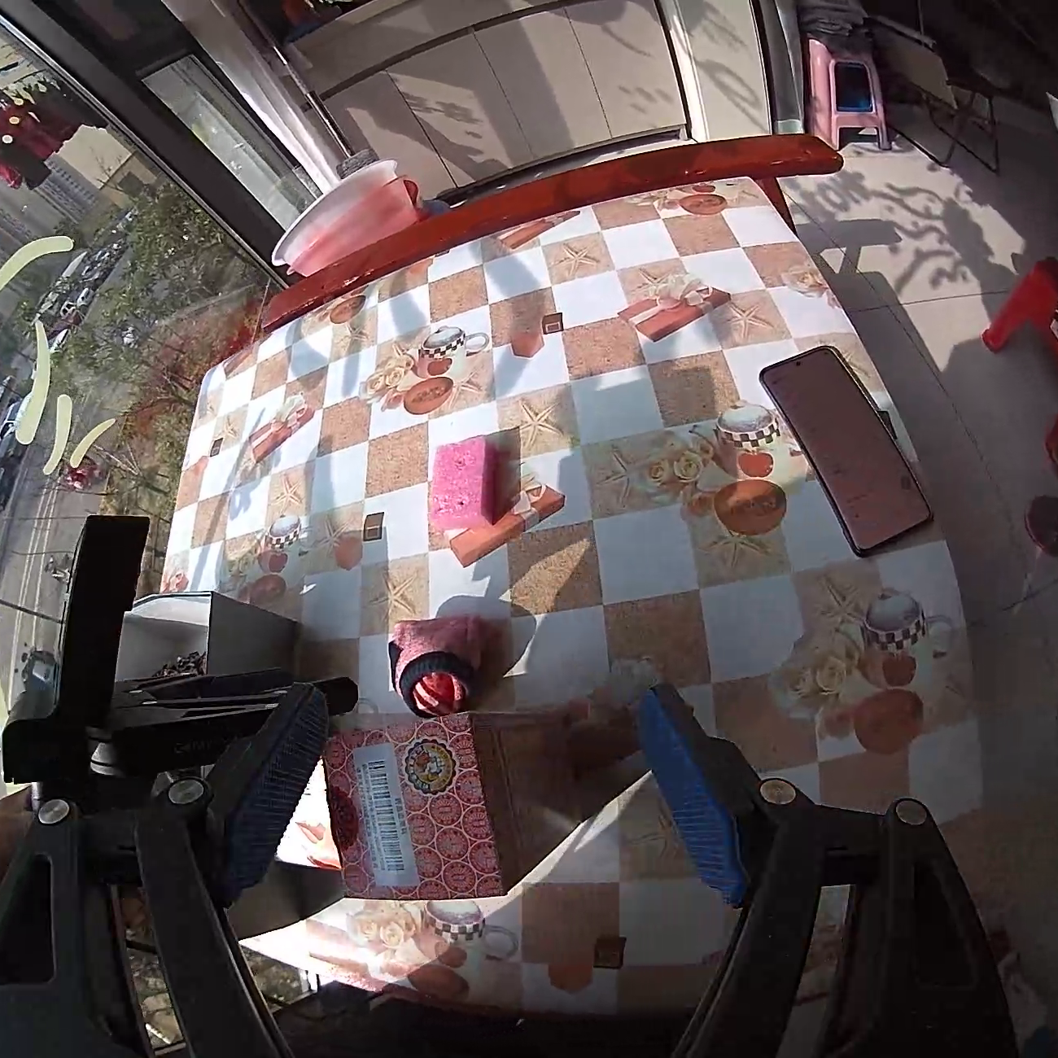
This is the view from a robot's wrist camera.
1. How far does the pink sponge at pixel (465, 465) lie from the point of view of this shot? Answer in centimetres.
approx. 38.6 cm
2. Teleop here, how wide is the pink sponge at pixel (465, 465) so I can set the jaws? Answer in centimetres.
approx. 5.2 cm
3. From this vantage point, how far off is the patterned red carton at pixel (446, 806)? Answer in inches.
approx. 7.0 in
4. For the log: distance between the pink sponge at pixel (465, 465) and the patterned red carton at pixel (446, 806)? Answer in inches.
approx. 10.5 in
